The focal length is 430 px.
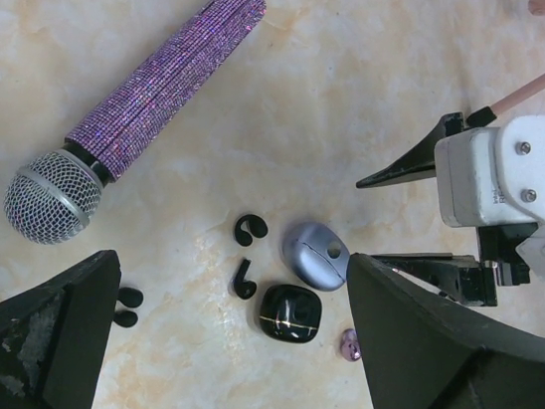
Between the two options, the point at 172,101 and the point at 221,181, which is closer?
the point at 172,101

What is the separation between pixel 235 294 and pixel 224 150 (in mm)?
113

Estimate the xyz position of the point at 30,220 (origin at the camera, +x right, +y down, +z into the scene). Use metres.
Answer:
(-0.133, 0.009, 0.223)

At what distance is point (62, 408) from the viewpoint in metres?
0.096

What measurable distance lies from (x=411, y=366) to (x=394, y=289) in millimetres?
20

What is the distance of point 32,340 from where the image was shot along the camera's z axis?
0.268 feet

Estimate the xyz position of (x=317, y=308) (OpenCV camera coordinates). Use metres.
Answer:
(0.035, 0.084, 0.351)

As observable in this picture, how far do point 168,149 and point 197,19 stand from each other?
9.4 centimetres

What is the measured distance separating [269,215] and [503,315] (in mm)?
339

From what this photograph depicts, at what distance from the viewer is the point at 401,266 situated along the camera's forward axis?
0.312 meters

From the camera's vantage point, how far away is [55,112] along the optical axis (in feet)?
0.892

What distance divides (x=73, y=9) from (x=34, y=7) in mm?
25

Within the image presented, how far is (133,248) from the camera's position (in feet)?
0.968

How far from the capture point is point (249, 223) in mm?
339

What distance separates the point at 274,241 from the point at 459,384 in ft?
0.931

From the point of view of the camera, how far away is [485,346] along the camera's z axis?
76mm

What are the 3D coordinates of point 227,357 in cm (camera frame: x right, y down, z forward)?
(-3.6, 11.9, 33.0)

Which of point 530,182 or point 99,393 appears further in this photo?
point 99,393

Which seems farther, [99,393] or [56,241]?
[99,393]

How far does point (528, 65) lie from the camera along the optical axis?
58.1 cm

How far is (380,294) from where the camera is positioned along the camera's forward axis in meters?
0.118

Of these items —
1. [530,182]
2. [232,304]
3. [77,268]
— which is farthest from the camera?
[232,304]

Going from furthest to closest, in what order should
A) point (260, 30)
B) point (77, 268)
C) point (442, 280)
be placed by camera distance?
1. point (260, 30)
2. point (442, 280)
3. point (77, 268)
